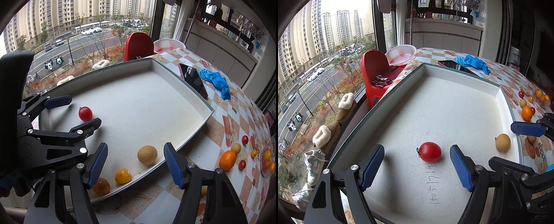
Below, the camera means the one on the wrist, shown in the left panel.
The camera sees the phone at (193, 78) at a depth of 11 inches.
The range from the camera to the tan round fruit at (147, 155) is 5 inches.
To fit around the tan round fruit at (147, 155), the fingers should spread 1 inch.
The camera's distance to the red cherry tomato at (85, 113) comes out to 6 inches.
